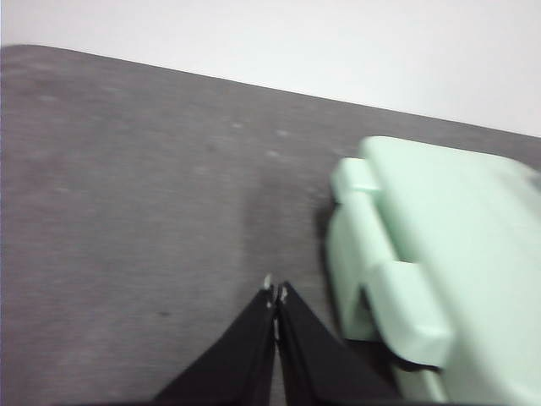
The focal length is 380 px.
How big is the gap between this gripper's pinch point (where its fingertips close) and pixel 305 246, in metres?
0.214

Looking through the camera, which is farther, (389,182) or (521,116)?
(521,116)

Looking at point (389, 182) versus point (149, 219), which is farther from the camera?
point (149, 219)

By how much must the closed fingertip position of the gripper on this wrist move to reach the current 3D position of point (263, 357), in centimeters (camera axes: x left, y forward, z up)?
(0.4, -3.2, -0.7)

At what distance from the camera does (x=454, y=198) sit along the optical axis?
0.271 metres

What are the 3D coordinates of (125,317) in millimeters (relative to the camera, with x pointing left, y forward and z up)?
(94, 241, -71)

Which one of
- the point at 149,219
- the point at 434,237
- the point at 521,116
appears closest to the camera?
the point at 434,237

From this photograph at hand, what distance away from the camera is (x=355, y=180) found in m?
0.288

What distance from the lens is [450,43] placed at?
2.192 ft

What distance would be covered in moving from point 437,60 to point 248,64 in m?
0.335

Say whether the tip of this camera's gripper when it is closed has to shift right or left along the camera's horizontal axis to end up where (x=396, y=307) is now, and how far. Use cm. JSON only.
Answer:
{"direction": "right", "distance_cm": 5.9}

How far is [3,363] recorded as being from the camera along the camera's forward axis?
0.202 meters

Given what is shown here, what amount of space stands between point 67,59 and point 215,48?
0.230 metres

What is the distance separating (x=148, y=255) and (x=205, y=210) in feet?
0.251

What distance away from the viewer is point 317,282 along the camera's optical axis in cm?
30.1

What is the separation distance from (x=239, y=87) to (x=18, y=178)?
0.403m

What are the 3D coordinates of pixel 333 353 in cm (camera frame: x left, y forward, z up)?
(-1.2, 8.0, -3.1)

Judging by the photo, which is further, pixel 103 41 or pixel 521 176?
pixel 103 41

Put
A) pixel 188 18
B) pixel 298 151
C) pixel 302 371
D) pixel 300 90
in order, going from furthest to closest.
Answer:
pixel 300 90 > pixel 188 18 > pixel 298 151 > pixel 302 371

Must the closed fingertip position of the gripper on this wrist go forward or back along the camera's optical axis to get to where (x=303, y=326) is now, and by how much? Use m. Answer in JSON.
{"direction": "back", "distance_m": 0.032}

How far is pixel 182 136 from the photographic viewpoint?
18.05 inches

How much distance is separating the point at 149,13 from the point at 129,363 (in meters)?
0.568

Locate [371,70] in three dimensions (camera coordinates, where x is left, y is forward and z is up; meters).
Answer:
(-0.169, 0.686, 0.237)

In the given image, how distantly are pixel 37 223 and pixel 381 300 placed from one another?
0.255m

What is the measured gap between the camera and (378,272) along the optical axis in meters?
0.215

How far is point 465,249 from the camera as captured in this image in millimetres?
221

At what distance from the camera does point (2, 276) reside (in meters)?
0.247
